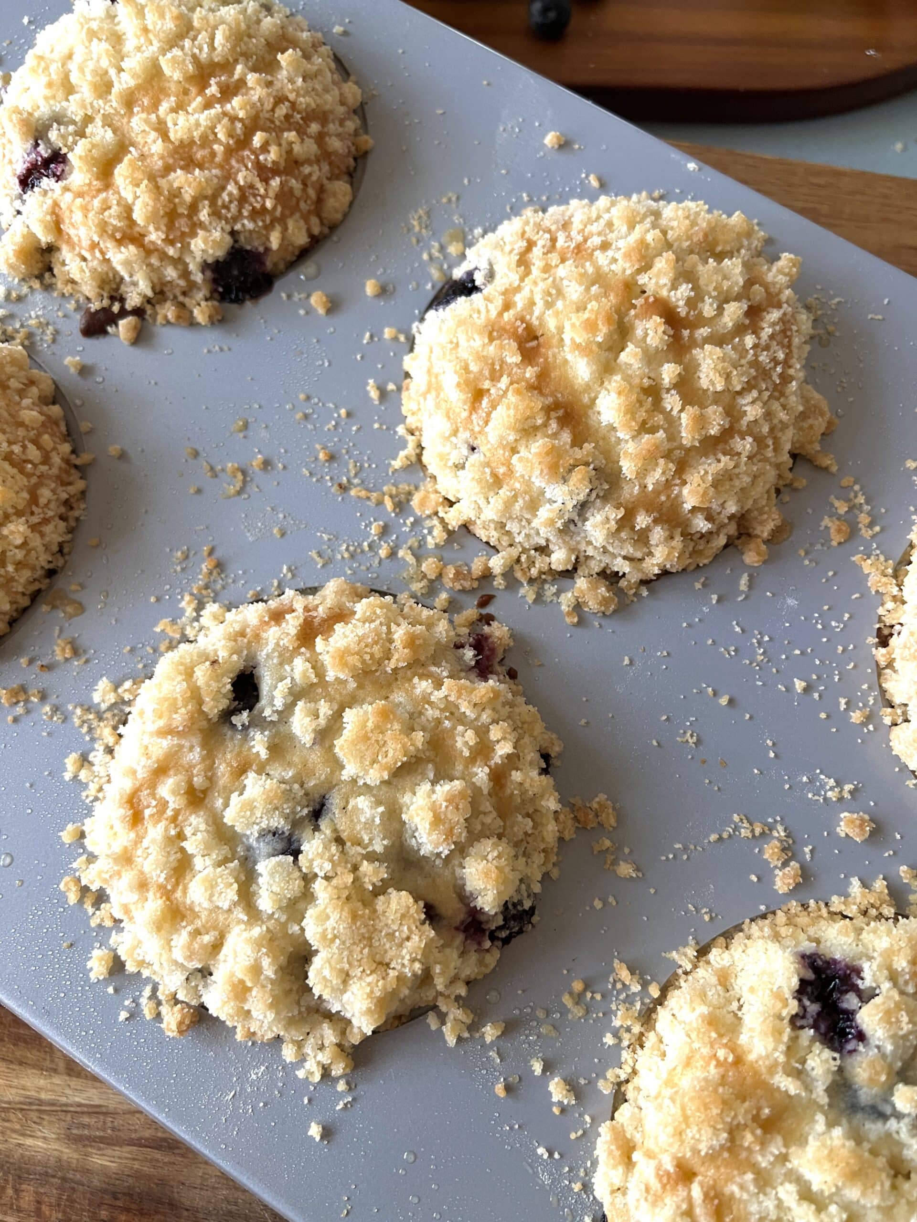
Looking at this photo, what's the depth of the muffin with crumb topping near 613,390? Report lengths in inches.
Looks like 9.6 in.
Looking at the dark blueberry in muffin near 830,1001, how wide is it? Report lengths in inches.
I'd say 0.5 in.
I'd like to know the width of the muffin with crumb topping near 613,390. Report lengths in inches.
Just about 2.8 in.
